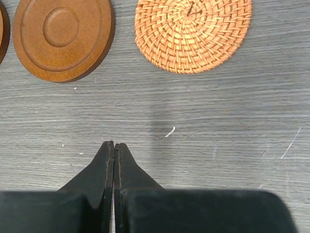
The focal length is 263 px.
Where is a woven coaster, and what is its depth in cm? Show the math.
Pixel: (194, 15)
Endpoints: (135, 11), (250, 19)
Size in pixels = sqrt((250 - 135)**2 + (19 - 11)**2) = 115 px
Real size ~ 9.6 cm
Depth = focal length * real size / size in pixels = 263 * 9.6 / 115 = 22.0 cm
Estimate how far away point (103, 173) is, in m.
0.096
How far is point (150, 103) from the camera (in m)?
0.236
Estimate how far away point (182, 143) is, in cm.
22.6
